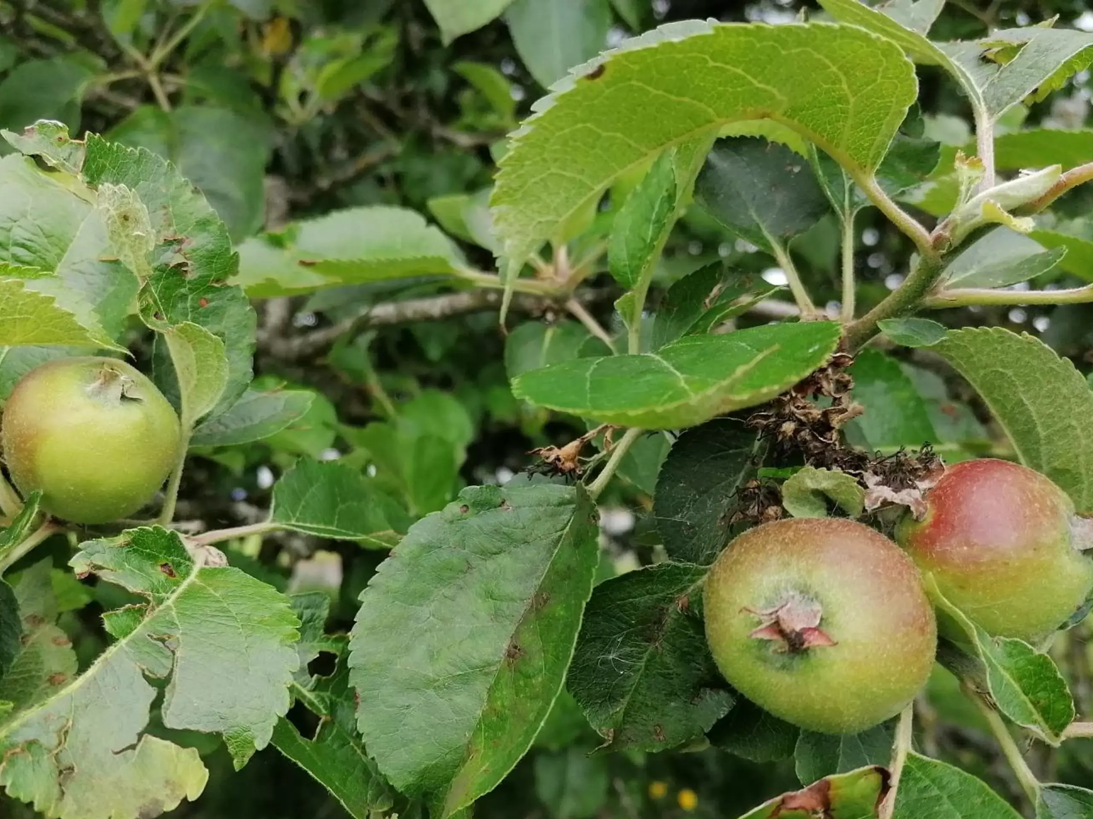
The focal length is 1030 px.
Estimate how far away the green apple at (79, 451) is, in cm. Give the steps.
Opposite edges: (0, 437), (181, 437)
Physical size ≈ 3.7 cm
Apparent size = 181 - 0 = 181 px
Distance = focal length × physical size / apparent size = 1030 × 3.7 / 181 = 21.1 cm
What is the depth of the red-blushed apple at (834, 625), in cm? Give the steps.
Opposite edges: (703, 622), (936, 622)
Physical size ≈ 3.9 cm
Apparent size = 936 - 703 = 233 px
Distance = focal length × physical size / apparent size = 1030 × 3.9 / 233 = 17.2 cm
